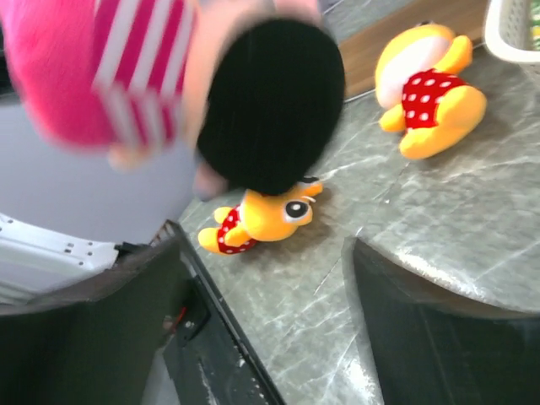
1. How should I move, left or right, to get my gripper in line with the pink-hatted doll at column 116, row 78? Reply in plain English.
Aligning the TCP with the pink-hatted doll at column 116, row 78 requires a shift to the left.
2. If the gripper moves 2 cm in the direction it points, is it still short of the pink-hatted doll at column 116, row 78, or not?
yes
